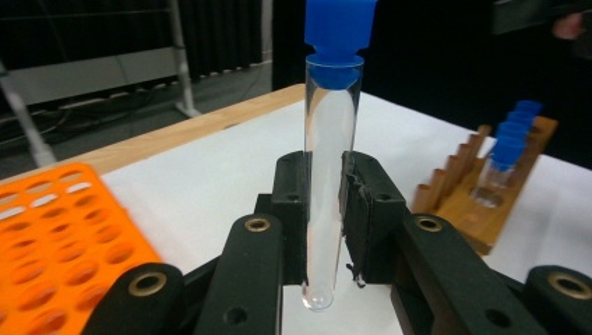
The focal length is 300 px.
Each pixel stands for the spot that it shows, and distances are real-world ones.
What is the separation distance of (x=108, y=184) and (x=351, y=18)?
0.346 meters

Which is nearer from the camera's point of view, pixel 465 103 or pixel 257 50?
pixel 465 103

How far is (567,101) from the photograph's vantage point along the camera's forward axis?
27.18 inches

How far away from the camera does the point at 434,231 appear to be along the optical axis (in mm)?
69

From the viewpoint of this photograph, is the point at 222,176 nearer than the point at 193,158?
Yes

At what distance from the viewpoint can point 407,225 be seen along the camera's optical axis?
0.233ft

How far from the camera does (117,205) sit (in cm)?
23.3

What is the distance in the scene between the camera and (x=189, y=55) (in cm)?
213.6

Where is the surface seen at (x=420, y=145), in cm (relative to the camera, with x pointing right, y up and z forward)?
(17.9, 3.2, 43.5)

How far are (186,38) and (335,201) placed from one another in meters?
2.310

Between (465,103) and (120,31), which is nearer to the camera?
(465,103)

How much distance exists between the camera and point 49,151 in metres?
1.382

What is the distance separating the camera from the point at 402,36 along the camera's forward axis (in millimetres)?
944

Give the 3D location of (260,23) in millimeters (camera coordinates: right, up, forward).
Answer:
(-292, 1183, 2463)

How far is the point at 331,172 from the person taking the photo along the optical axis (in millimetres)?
76

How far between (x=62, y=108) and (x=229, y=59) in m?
1.178

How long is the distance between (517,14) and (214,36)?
7.475ft

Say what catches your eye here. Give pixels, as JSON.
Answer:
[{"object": "clear test tube", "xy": [330, 182]}]
